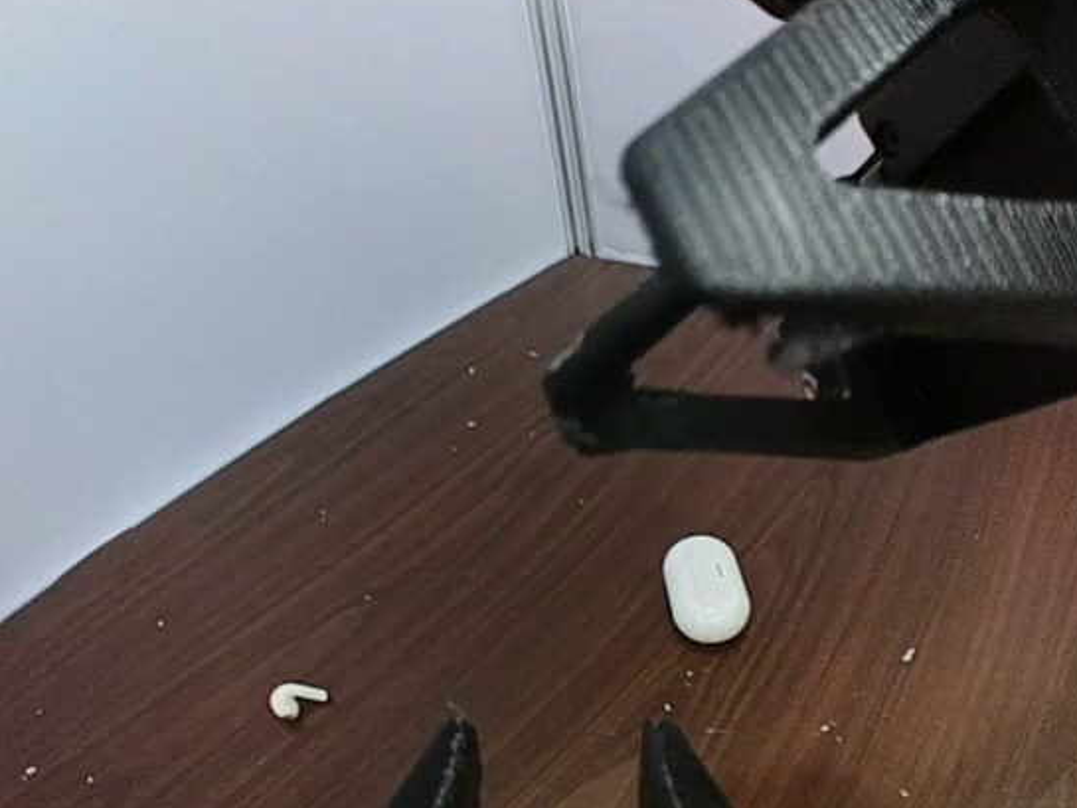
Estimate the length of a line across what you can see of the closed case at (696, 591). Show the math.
Actual span: about 4.0 cm
Edge pixels: (667, 597), (743, 582)
Span in pixels = sqrt((743 - 667)^2 + (597 - 582)^2) = 77 px
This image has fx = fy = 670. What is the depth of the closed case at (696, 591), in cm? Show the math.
Depth = focal length * actual span / span in pixels = 670 * 4.0 / 77 = 34.8 cm
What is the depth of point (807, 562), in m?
0.35
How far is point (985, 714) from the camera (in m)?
0.24
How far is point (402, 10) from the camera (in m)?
0.58
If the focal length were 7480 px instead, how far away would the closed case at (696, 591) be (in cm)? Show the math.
Depth = focal length * actual span / span in pixels = 7480 * 4.0 / 77 = 388.6 cm
